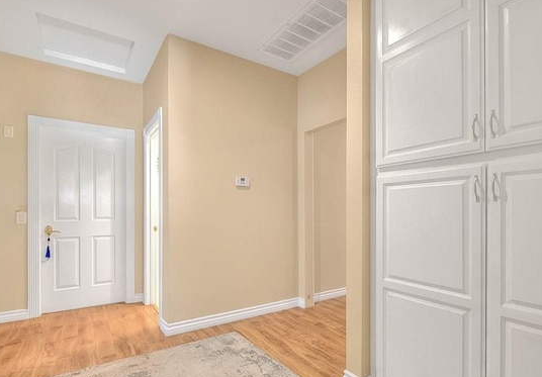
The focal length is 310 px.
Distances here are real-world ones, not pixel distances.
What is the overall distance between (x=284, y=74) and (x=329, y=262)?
7.82 ft

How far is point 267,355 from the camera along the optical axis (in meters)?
2.35

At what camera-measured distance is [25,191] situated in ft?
10.9

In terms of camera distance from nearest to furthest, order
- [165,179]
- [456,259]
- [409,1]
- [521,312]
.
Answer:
1. [521,312]
2. [456,259]
3. [409,1]
4. [165,179]

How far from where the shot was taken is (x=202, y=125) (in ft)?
10.1

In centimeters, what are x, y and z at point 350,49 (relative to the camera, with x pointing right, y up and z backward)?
(51, 89, -200)

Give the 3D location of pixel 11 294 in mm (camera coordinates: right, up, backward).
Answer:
(-2652, -1092, -3183)

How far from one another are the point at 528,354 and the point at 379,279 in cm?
74

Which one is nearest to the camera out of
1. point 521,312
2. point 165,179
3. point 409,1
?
point 521,312

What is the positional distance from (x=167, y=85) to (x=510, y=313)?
3.01 metres

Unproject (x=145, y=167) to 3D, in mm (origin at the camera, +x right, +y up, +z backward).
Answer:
(-1532, 253, -3821)

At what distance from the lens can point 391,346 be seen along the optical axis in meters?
1.72

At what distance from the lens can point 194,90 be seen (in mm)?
3068

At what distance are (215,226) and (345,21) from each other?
222 cm

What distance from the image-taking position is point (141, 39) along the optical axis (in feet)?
10.0

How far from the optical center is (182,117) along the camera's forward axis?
2.98 meters

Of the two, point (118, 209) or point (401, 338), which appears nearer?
point (401, 338)

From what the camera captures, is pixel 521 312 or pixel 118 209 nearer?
pixel 521 312

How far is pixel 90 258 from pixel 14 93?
191cm

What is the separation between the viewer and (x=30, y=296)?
325 centimetres

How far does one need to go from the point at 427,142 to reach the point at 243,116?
215 centimetres

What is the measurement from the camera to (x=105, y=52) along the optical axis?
3.33 meters

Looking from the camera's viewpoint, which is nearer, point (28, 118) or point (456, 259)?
point (456, 259)
